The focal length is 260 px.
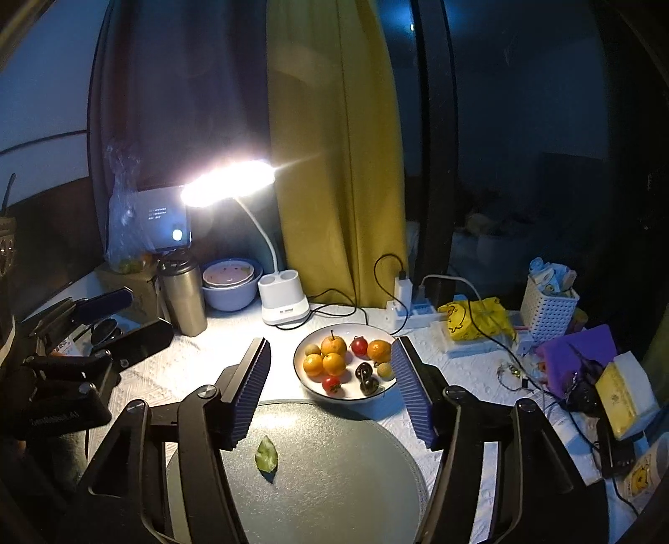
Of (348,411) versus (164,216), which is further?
(164,216)

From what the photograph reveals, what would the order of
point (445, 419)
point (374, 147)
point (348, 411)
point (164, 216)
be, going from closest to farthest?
point (445, 419), point (348, 411), point (374, 147), point (164, 216)

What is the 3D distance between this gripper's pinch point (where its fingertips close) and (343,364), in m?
0.262

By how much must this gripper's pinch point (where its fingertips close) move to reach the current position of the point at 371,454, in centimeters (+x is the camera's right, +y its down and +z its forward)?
(4.9, 18.2, 12.7)

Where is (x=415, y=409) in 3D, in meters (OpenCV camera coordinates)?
(0.031, 0.049, 0.082)

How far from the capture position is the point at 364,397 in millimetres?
311

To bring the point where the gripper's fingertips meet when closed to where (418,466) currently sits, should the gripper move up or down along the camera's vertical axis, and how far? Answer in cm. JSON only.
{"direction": "down", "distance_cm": 19.2}

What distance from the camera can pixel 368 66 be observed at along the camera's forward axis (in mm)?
316

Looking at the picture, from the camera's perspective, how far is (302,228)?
0.506 m

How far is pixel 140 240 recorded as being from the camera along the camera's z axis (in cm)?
46.0

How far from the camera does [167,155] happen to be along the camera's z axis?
0.487 m

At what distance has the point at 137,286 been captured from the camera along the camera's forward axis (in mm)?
417

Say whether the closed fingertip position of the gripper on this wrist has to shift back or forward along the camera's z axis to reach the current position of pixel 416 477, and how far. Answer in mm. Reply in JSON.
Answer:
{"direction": "forward", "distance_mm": 88}

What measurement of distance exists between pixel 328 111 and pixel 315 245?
26.0 centimetres

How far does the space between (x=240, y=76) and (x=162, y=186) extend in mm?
325

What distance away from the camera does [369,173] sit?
1.384 ft

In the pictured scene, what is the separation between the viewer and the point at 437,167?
455mm

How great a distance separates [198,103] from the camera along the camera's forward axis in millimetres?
433

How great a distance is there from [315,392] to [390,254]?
0.959 feet

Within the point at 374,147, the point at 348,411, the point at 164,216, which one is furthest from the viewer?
the point at 164,216

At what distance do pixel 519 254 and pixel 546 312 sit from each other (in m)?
0.217

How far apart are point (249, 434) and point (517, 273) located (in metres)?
0.665

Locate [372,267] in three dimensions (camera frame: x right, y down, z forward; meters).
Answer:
(0.085, -0.014, 0.520)

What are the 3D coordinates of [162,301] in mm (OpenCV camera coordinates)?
(-329, 54, 427)

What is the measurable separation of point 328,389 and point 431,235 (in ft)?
1.219

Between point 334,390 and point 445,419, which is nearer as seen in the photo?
point 445,419

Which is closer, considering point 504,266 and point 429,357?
point 429,357
